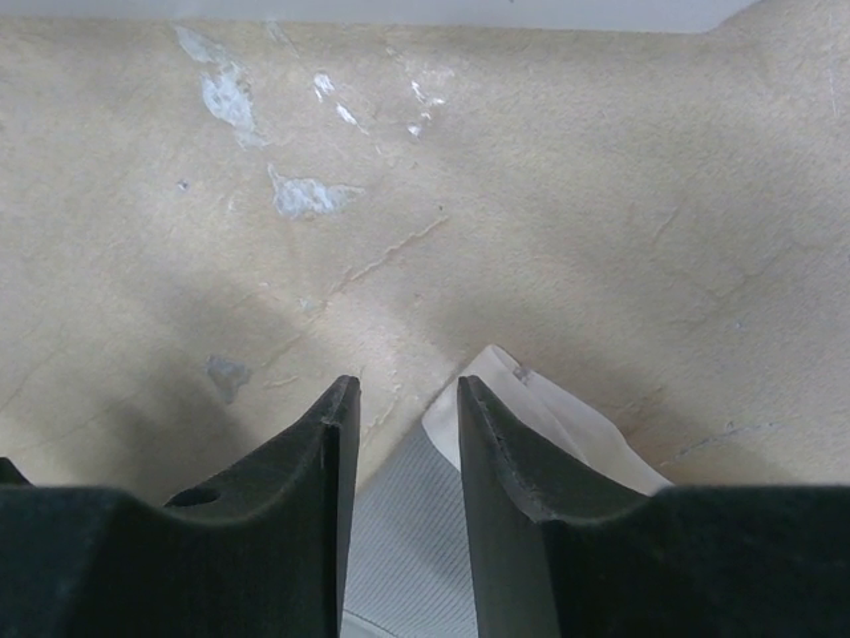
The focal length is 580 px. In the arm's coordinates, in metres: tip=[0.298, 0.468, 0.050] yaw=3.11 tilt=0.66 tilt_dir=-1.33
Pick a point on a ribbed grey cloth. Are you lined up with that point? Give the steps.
Ribbed grey cloth: at (409, 590)
Where the gripper would land, going straight down: (432, 348)
Offset right in the picture ≈ -0.008 m
Offset up in the picture ≈ -0.095 m
Picture right, in the arm's axes = (cos(yaw), sin(yaw)) = (cos(3.11), sin(3.11)) = (-1.000, 0.032)
Picture up, in the arm's axes = (-sin(yaw), cos(yaw)) = (-0.032, -1.000)
Move = offset right * picture right + offset up * picture up = -0.008 * (-1.000, 0.032) + (-0.095) * (-0.032, -1.000) = (0.011, 0.095) m
Target = tip + move = (0.298, 0.468) + (0.011, 0.095) = (0.309, 0.563) m
Length of the move = sqrt(0.011^2 + 0.095^2) = 0.096 m
Lined up (within 0.02 m)? 0.096 >= 0.02, so no
